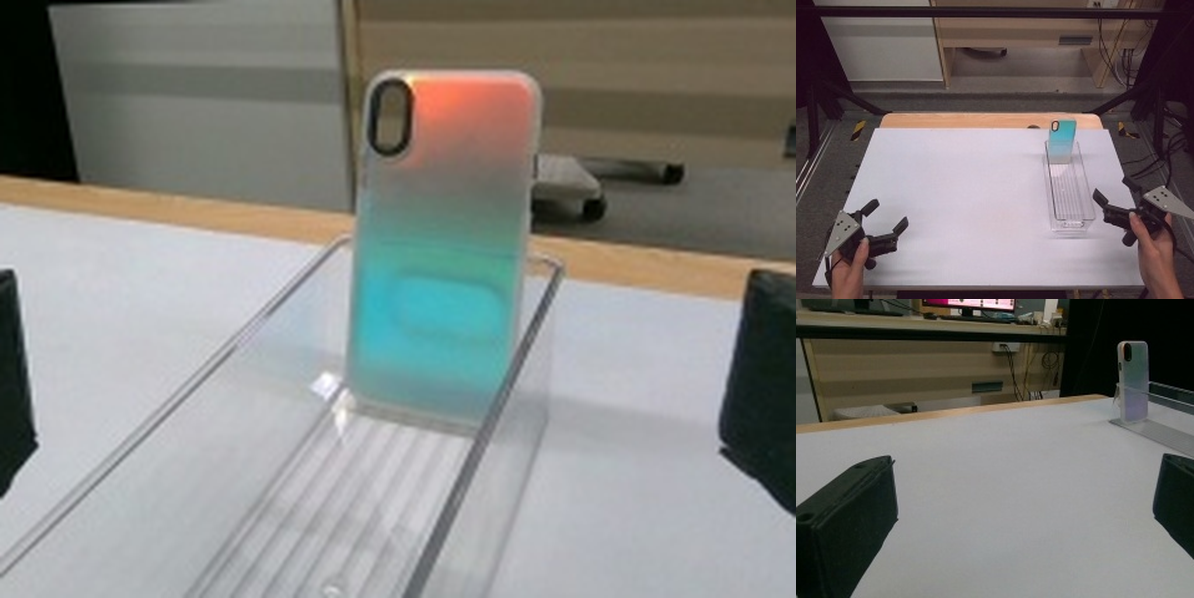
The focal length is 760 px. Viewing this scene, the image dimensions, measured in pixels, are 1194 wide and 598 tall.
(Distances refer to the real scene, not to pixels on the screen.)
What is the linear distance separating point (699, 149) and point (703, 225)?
0.593m

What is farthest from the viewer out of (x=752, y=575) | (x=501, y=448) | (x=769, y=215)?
(x=769, y=215)

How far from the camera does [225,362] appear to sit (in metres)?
0.260

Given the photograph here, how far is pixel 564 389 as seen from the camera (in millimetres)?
358

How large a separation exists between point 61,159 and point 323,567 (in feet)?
5.162

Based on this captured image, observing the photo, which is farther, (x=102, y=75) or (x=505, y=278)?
(x=102, y=75)

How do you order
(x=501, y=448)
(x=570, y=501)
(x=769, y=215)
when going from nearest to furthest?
(x=501, y=448)
(x=570, y=501)
(x=769, y=215)

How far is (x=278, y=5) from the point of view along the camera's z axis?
1.519 m

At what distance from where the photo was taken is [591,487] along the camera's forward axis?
0.304 metres

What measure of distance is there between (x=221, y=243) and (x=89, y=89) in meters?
1.517

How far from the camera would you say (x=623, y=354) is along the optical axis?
15.00 inches

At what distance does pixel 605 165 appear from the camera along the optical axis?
222.2 cm

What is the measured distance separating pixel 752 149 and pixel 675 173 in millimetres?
808

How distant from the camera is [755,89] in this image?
1.329 meters

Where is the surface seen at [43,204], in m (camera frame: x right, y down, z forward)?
(-0.320, -0.085, 0.648)

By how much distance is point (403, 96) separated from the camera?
0.312 m

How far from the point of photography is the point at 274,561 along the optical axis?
10.76 inches

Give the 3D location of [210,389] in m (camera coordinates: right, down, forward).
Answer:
(-0.064, 0.031, 0.255)

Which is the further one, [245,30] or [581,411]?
[245,30]

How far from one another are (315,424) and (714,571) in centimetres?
16.0

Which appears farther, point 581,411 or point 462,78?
point 581,411

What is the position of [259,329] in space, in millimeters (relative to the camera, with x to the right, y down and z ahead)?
(-52, 12, 281)

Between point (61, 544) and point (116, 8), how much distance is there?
1729 mm
